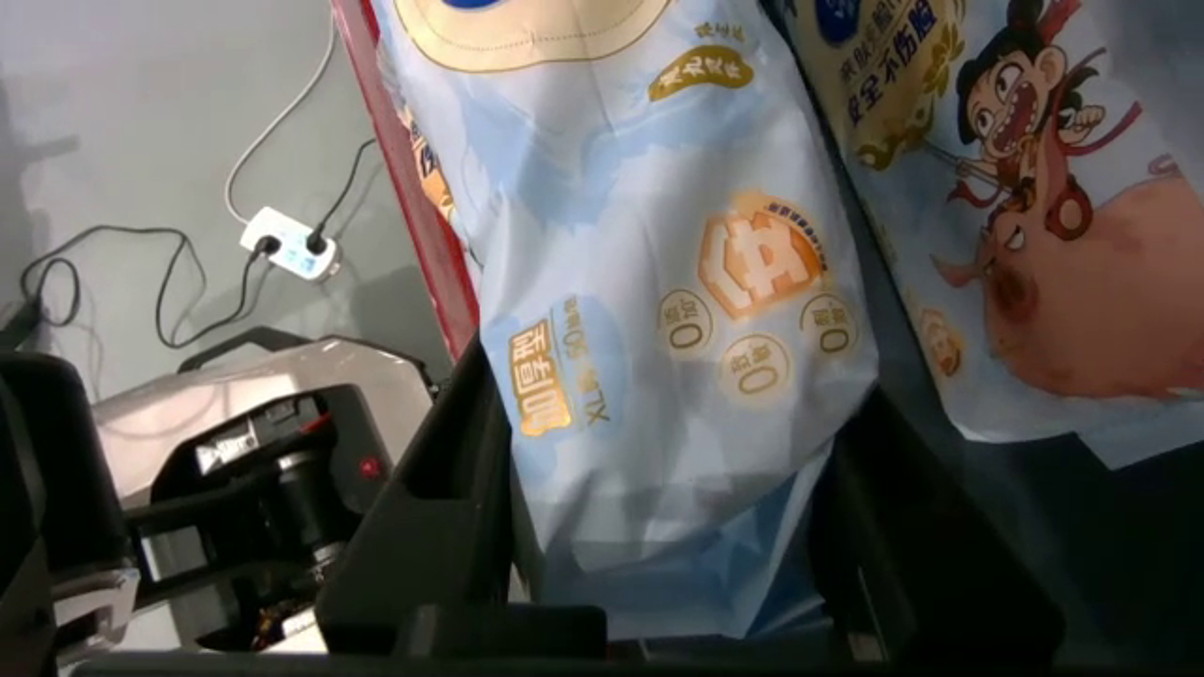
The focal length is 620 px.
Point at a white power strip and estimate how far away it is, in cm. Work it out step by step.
Pixel: (307, 264)
Opposite edges: (282, 266), (304, 224)
Size in pixels = sqrt((304 - 282)^2 + (266 - 224)^2) = 47 px
True size ≈ 8.9 cm
Distance from the camera = focal length * true size / size in pixels = 620 * 8.9 / 47 = 117.4 cm
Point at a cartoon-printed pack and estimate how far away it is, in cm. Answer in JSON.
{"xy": [1035, 209], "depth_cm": 12.8}
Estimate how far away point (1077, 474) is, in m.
0.19
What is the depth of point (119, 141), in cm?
125.2
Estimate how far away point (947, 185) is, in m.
0.15
